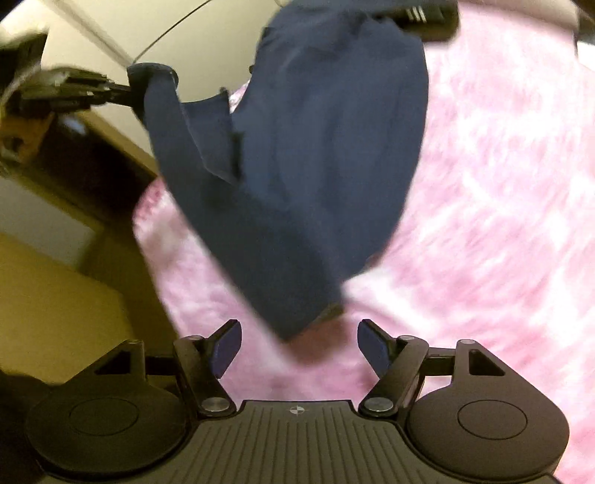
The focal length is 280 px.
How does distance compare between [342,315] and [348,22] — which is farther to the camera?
[348,22]

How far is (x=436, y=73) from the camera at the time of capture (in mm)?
335

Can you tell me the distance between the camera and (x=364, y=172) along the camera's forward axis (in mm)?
315

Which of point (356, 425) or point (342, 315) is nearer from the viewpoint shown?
point (356, 425)

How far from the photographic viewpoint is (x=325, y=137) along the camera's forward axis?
35.2cm

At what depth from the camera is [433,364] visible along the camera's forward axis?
0.080m

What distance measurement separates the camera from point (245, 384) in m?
0.280

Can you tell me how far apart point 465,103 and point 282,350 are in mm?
399

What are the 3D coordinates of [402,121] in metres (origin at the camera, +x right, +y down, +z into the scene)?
(0.136, -0.179, 0.320)

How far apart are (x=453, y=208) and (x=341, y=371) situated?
0.659ft

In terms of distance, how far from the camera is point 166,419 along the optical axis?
0.156 ft

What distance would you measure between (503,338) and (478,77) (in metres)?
0.381

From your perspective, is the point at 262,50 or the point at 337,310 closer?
the point at 337,310

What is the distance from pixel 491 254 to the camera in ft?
0.733

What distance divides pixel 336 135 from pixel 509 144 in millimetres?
233

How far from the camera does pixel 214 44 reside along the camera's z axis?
41.67 inches

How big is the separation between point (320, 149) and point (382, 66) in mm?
188

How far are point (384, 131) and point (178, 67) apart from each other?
1.257m

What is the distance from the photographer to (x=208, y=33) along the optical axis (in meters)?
1.002

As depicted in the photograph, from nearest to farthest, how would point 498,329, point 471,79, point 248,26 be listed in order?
point 498,329 → point 471,79 → point 248,26

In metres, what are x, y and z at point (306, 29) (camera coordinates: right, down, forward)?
(0.012, -0.401, 0.371)

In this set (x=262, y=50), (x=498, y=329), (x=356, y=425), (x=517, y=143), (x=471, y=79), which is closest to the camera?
(x=356, y=425)

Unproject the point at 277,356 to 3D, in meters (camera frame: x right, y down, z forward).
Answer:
(-0.023, 0.105, 0.278)
